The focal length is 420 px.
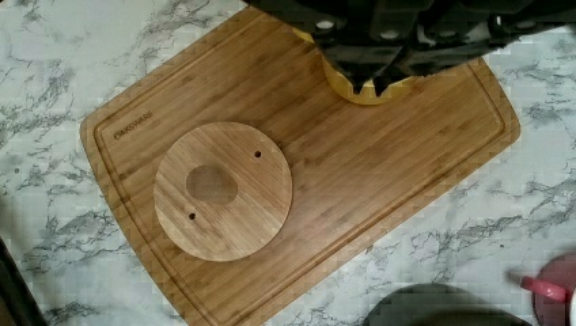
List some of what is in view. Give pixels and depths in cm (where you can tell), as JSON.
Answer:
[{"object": "round wooden lid", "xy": [223, 190], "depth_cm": 37.7}, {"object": "cutting board", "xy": [379, 169], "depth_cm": 44.6}, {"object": "yellow mug", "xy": [367, 95]}]

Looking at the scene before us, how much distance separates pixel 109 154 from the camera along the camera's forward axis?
18.40 inches

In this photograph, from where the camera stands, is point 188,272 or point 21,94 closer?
point 188,272

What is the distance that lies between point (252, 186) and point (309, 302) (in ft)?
0.453

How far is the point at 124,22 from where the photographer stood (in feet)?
1.650

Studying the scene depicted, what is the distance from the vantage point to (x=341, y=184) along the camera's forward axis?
44.5 cm

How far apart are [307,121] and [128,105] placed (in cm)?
20.4

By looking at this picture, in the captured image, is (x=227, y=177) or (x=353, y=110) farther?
(x=353, y=110)

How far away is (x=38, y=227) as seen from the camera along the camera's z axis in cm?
47.5

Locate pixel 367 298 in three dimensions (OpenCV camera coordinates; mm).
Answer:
(76, 146, 440)

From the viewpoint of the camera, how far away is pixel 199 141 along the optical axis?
17.12 inches

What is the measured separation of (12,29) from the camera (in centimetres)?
51.5

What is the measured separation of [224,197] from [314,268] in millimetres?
122

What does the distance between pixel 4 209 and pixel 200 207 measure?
24.5cm

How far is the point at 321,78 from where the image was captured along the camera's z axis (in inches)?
18.14

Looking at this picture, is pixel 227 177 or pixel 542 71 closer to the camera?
pixel 227 177

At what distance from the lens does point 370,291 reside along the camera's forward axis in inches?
17.37

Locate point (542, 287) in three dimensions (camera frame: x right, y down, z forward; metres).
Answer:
(0.217, 0.113, 0.368)
